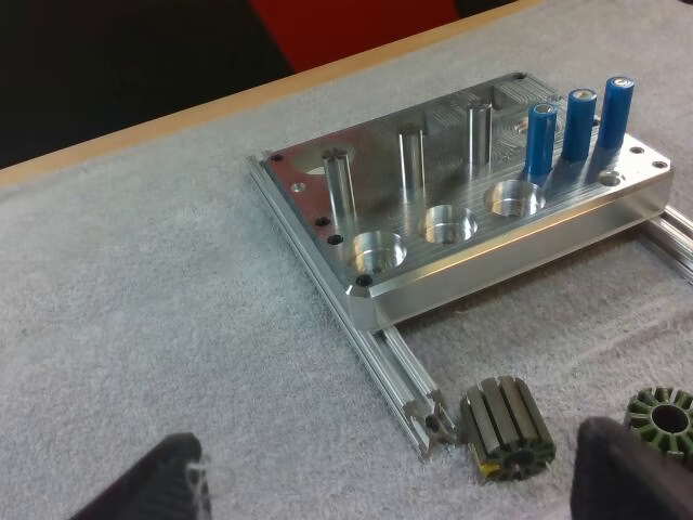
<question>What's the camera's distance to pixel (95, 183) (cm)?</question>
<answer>Maybe 62.0 centimeters.</answer>
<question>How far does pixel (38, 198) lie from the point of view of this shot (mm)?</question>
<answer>Pixel (38, 198) sits about 611 millimeters away.</answer>
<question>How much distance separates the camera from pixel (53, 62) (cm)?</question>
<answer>I'd say 91.3 centimeters.</answer>
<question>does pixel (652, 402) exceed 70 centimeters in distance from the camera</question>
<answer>No</answer>
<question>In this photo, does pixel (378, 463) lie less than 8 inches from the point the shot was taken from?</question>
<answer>No</answer>
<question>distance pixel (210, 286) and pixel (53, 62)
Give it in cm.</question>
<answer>60.0 centimeters</answer>
